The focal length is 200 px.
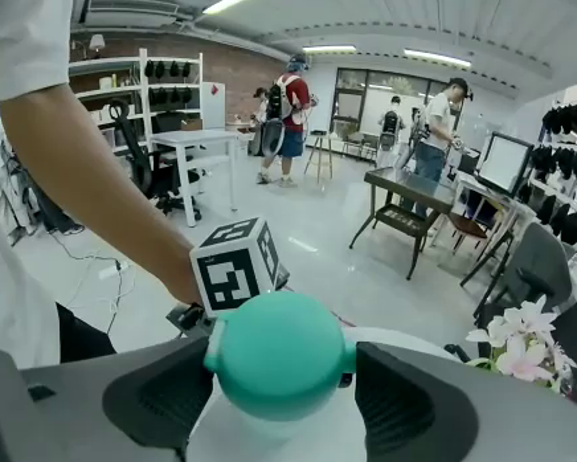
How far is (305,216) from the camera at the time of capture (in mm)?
2166

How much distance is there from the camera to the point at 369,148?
5.18 m

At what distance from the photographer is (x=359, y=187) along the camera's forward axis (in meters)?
3.24

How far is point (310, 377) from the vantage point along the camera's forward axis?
0.06 meters

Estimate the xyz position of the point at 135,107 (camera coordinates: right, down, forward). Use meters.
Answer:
(-2.323, -1.935, 2.383)

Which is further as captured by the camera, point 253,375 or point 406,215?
point 406,215

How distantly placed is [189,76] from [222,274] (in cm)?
408.8

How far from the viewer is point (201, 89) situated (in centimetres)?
303.6

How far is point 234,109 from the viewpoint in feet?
14.28

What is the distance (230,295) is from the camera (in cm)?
16.6

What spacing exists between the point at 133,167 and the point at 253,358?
79.23 inches

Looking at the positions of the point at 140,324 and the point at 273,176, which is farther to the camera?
the point at 273,176

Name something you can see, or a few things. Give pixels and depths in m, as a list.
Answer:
- rounded teal cap (278, 356): 0.068 m

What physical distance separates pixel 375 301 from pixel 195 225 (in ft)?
5.50

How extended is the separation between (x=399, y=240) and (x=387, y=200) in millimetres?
451

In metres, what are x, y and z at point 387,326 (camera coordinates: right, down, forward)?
(0.597, 0.566, 1.066)

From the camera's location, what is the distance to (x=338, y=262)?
5.060ft

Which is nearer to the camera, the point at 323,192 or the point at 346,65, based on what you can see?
the point at 323,192
